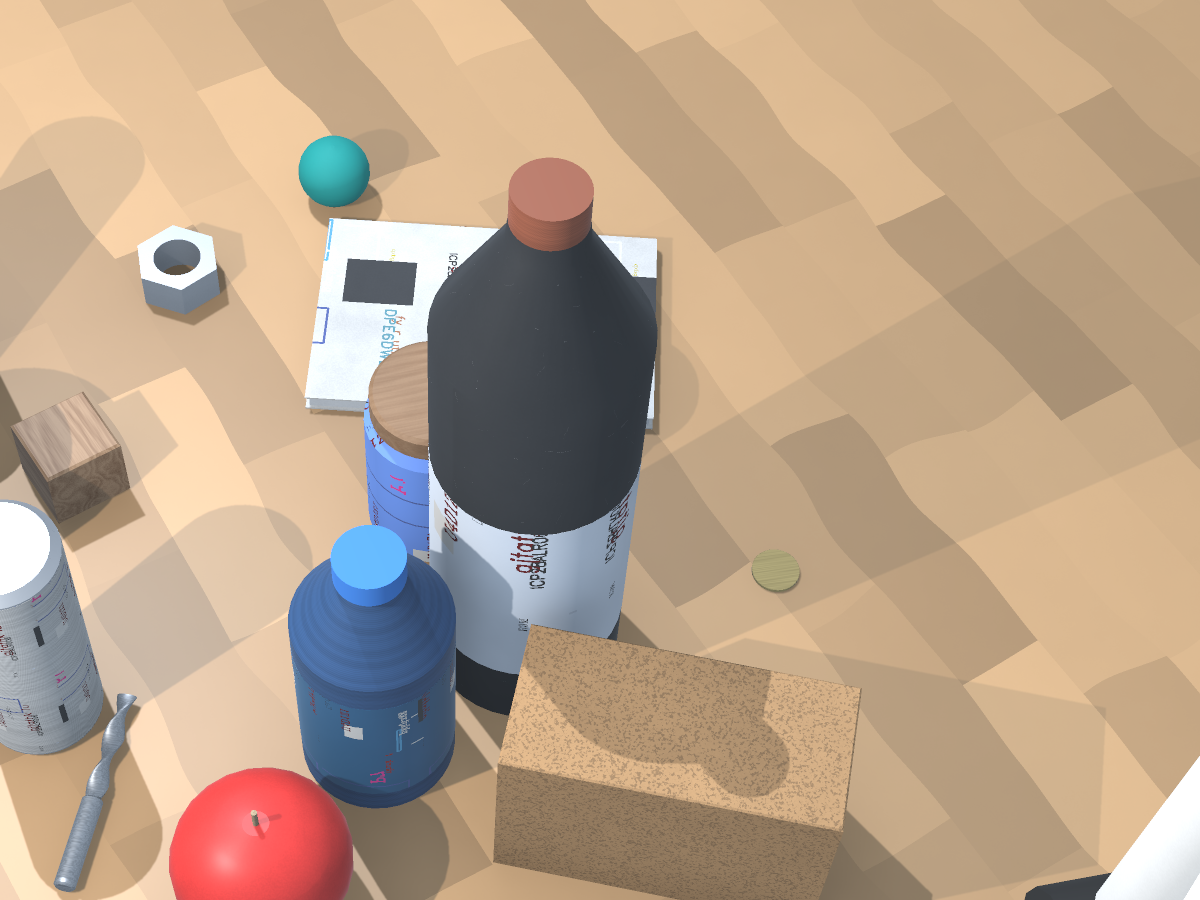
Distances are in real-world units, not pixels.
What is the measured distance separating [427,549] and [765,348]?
222mm

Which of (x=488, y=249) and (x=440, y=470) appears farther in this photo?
(x=440, y=470)

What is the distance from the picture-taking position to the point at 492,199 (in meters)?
1.137

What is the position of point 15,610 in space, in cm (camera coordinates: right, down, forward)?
(-23.3, 6.4, 82.8)

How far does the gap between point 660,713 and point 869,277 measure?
358 mm

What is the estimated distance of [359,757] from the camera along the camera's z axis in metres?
0.885

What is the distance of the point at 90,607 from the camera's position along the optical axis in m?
0.975

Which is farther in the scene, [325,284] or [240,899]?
[325,284]

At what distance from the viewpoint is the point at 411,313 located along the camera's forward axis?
42.37 inches

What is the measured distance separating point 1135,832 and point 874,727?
12.6cm

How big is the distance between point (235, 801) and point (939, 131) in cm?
58.3

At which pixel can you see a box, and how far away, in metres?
(672,771), 0.836 metres

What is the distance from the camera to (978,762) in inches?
37.67

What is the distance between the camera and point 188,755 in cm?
93.5

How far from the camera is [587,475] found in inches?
31.62

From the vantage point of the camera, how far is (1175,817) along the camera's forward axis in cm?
62.3

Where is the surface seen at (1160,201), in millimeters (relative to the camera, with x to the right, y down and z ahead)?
(315, -140, 1167)

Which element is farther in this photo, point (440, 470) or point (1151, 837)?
point (440, 470)
